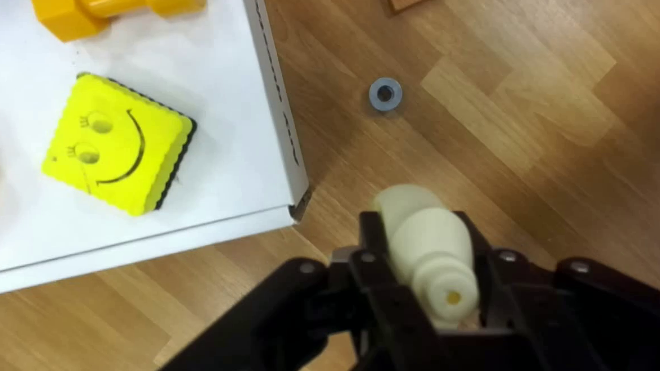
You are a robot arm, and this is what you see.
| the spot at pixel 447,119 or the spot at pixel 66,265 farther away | the spot at pixel 447,119 |
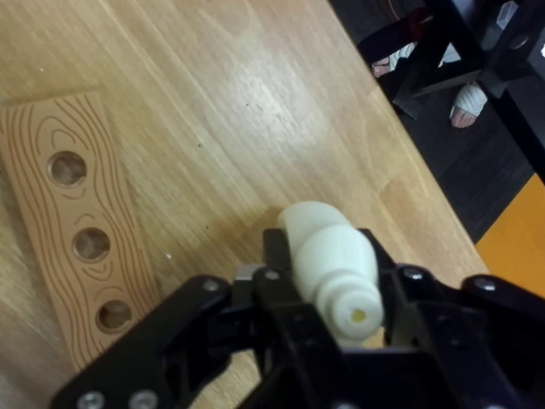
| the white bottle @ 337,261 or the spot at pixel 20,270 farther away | the spot at pixel 20,270 |
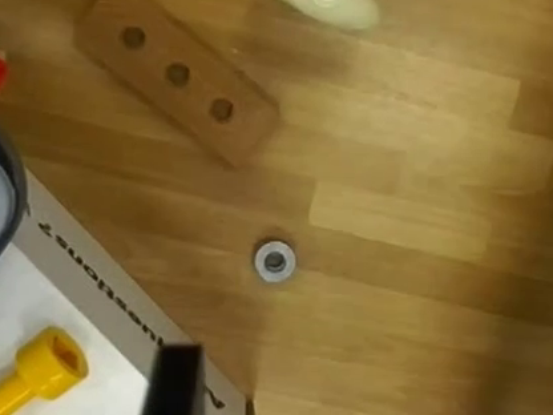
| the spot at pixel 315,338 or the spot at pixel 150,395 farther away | the spot at pixel 315,338 |
